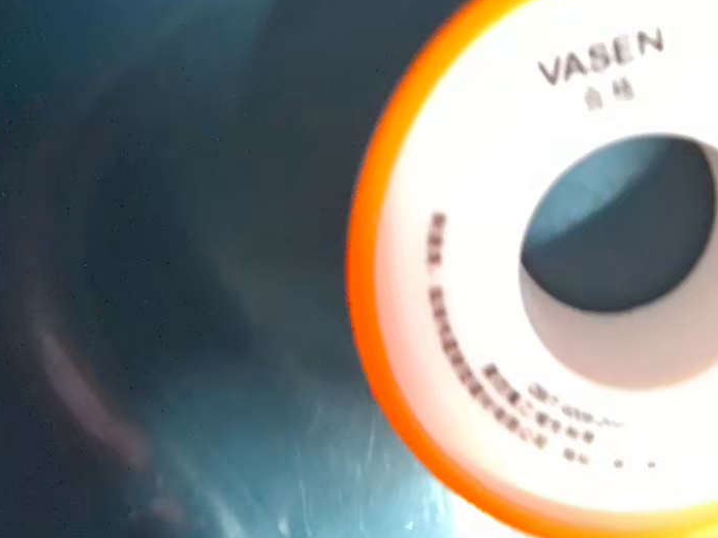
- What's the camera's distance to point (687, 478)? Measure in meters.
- About 0.080 meters
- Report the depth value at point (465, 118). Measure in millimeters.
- About 69 millimeters
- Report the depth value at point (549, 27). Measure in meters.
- About 0.064 meters
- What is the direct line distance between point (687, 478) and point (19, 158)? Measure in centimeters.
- About 9.5 centimeters
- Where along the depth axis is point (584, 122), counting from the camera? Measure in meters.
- About 0.068 meters
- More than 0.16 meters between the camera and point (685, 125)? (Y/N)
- N
